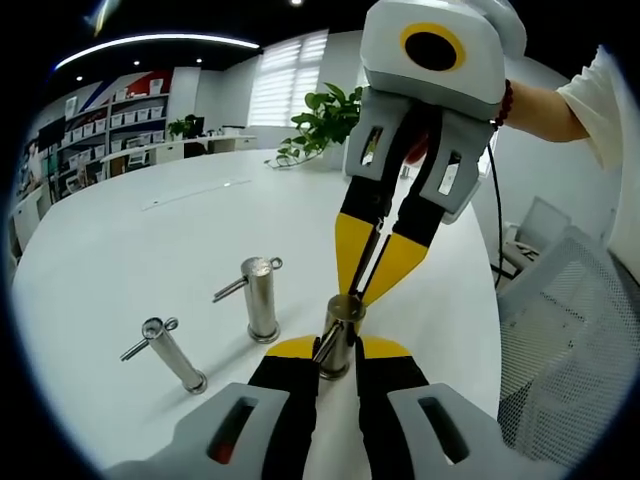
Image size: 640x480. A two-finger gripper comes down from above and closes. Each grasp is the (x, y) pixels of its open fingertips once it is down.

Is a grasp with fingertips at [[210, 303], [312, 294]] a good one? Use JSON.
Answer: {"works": true}

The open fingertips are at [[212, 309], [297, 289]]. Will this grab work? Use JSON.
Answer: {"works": true}

